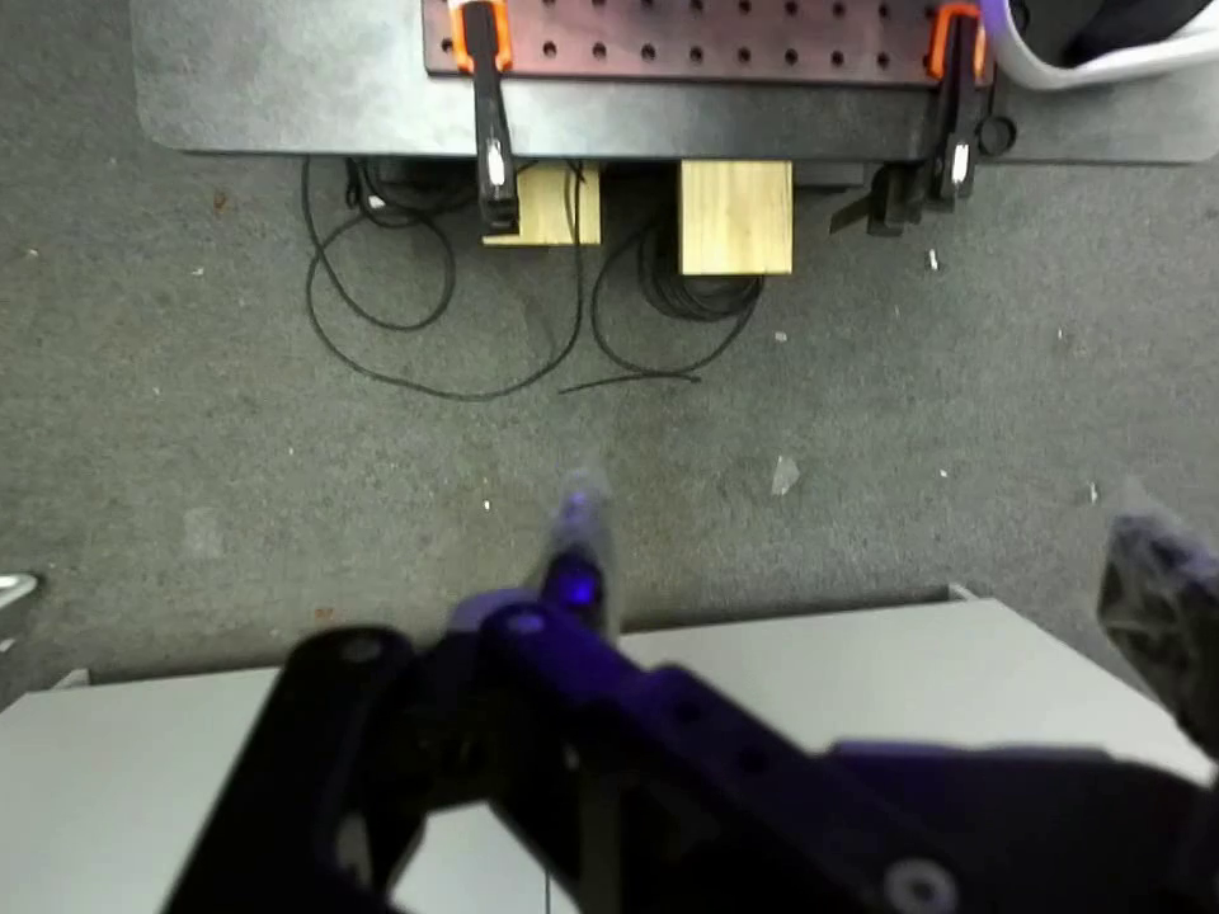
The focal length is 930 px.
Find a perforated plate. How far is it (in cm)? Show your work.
Position in the image: (855, 42)
Edge pixels: (513, 43), (928, 43)
Size in pixels = 928 - 513 = 415 px
Actual size: about 19.6 cm
Depth = focal length * actual size / size in pixels = 930 * 19.6 / 415 = 43.9 cm
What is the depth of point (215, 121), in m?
0.422
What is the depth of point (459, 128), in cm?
43.6
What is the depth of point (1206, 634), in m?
0.130
